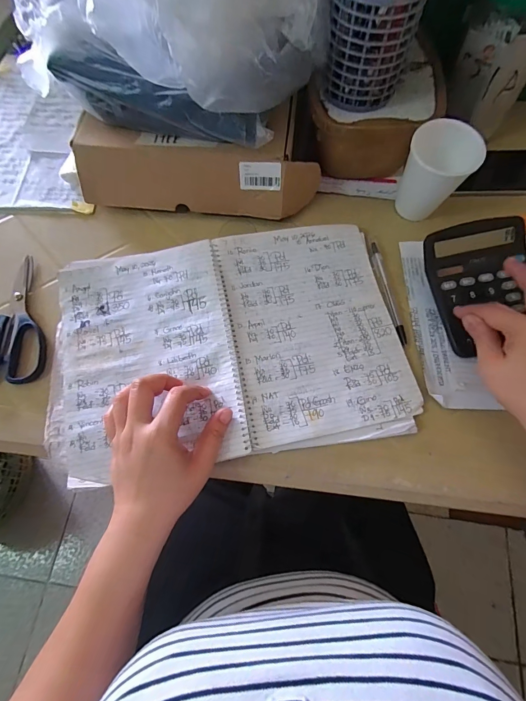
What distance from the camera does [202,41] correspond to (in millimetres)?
305

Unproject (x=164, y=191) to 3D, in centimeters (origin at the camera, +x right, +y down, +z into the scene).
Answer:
(-12.5, -20.1, 44.3)

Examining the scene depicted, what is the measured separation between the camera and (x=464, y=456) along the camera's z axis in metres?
0.349

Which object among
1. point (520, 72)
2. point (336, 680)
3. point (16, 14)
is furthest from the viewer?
point (520, 72)

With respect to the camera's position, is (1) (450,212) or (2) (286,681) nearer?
(2) (286,681)

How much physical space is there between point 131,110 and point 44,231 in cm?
18.9

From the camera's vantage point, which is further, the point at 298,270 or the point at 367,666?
the point at 298,270

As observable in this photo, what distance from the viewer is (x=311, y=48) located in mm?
344

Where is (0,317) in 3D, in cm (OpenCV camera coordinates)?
(-30.4, -3.8, 40.3)

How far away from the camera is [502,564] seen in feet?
2.974

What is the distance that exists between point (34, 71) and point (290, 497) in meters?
0.607

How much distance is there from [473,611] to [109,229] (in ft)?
3.870

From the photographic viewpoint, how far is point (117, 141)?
0.416 m

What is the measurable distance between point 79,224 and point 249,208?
0.744 feet

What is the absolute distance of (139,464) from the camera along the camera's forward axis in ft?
0.985

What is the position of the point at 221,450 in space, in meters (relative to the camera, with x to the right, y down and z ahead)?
(-0.041, 0.098, 0.338)

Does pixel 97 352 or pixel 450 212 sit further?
pixel 450 212

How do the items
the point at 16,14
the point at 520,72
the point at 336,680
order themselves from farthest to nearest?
the point at 520,72, the point at 16,14, the point at 336,680

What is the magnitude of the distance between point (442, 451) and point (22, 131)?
711mm

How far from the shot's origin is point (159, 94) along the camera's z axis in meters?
0.369

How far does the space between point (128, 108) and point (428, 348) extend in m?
0.438

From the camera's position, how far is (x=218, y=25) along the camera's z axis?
0.302m

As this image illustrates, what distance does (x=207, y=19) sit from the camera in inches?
11.72
